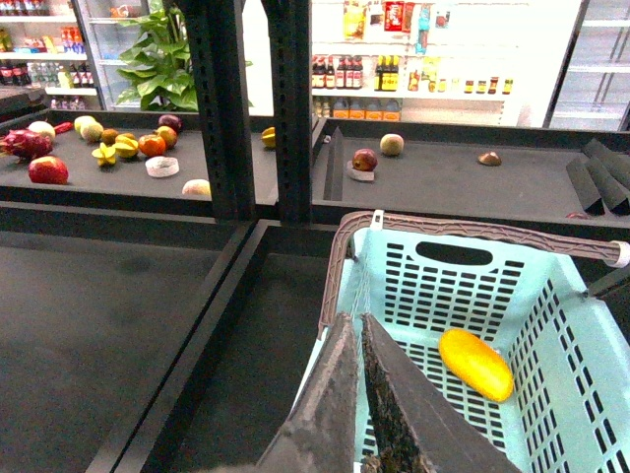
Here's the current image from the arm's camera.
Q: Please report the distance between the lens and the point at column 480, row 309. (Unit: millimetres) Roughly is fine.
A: 585
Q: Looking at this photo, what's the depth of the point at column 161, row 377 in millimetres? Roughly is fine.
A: 509
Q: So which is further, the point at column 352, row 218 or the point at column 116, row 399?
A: point at column 116, row 399
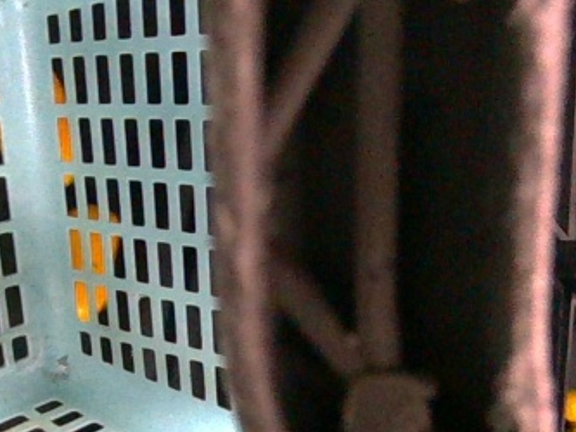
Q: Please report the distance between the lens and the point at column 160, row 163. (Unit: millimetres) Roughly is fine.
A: 290
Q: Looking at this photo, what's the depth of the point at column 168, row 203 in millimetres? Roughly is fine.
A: 291
